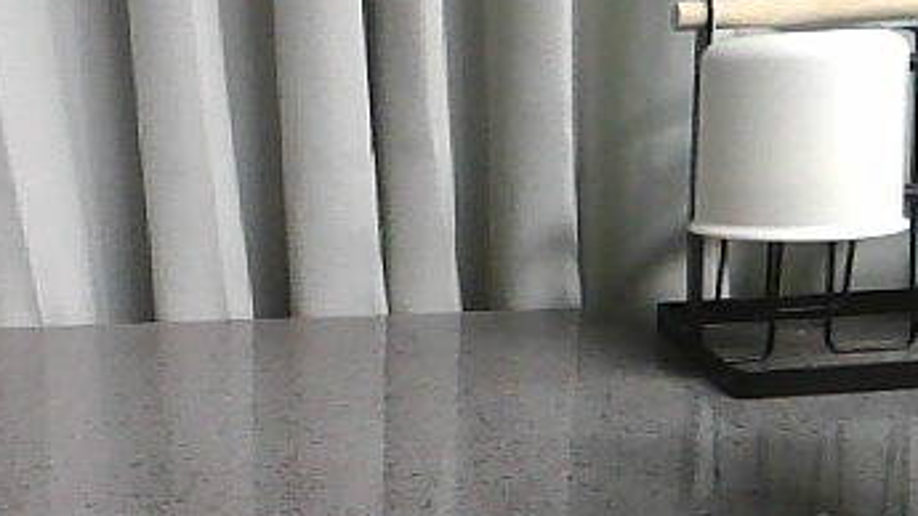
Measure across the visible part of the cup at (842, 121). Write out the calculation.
Actual span ≈ 8.8 cm
Opposite edges: (842, 30), (842, 240)
Span in the image = 240 - 30 = 210 px
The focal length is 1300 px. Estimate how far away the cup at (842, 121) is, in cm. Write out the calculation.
Depth = focal length · actual span / span in the image = 1300 · 8.8 / 210 = 54.5 cm
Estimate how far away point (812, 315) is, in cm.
71.2
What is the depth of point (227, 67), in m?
0.765
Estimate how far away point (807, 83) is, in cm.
55.1
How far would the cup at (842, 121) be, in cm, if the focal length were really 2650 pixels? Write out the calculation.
Depth = focal length · actual span / span in the image = 2650 · 8.8 / 210 = 111.0 cm
